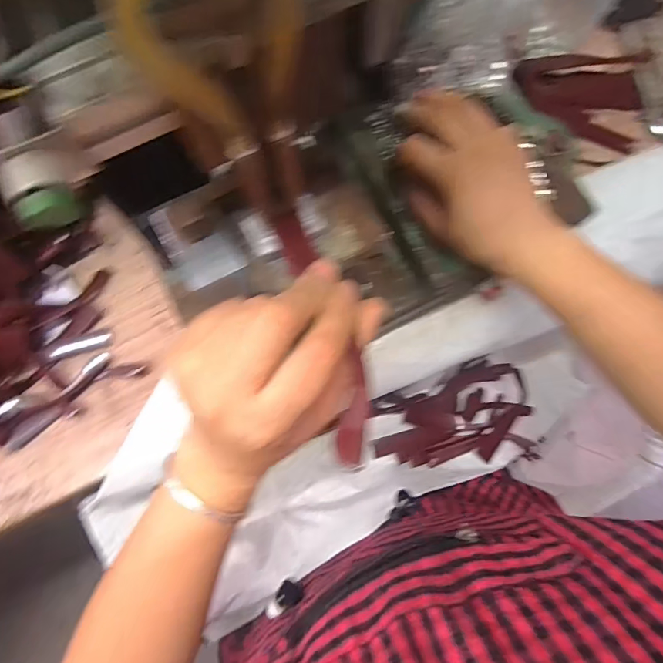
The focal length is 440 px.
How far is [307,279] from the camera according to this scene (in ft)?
0.67

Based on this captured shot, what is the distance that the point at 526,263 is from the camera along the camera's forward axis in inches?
12.76

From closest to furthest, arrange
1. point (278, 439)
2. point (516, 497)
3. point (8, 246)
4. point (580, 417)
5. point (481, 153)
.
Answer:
point (278, 439)
point (481, 153)
point (8, 246)
point (516, 497)
point (580, 417)

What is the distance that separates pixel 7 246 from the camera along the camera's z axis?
38.2 centimetres

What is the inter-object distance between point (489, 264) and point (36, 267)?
409mm

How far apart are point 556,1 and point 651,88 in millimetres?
134

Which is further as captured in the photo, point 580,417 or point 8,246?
point 580,417

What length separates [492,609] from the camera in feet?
0.73

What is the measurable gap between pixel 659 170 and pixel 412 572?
1.448ft

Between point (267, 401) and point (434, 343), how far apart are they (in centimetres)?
27.2

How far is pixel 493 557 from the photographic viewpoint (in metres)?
0.25

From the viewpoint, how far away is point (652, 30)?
1.577 feet

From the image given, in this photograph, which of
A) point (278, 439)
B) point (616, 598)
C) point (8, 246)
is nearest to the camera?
point (278, 439)

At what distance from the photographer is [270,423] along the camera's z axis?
184 millimetres

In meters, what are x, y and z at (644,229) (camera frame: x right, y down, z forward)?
(0.313, -0.103, 0.449)

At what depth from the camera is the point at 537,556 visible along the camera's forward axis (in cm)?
25.1

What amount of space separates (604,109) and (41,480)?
667 millimetres

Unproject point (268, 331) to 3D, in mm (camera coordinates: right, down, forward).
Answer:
(-26, 0, 182)

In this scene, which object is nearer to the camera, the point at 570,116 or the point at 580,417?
the point at 570,116

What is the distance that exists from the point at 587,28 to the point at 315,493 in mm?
559

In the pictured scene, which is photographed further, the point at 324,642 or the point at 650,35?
the point at 650,35

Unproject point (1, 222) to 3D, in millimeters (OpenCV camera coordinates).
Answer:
(-287, -95, 369)

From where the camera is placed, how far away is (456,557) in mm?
256
